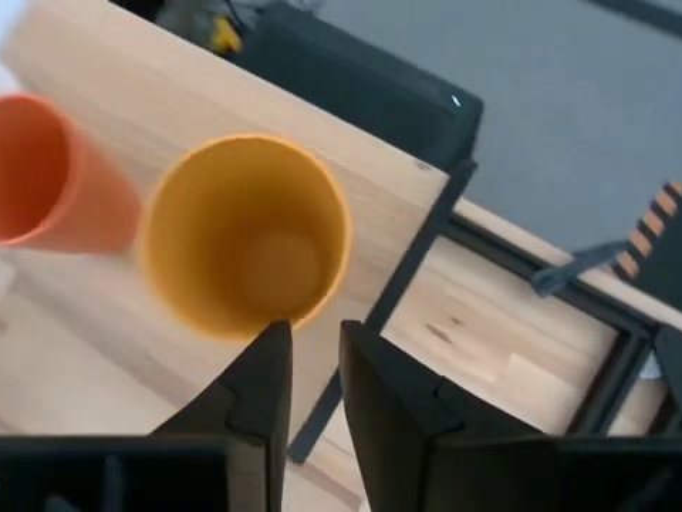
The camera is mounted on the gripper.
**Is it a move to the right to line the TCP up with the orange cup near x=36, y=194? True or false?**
false

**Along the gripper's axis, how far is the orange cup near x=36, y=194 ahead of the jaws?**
Roughly 7.5 inches ahead of the tips.

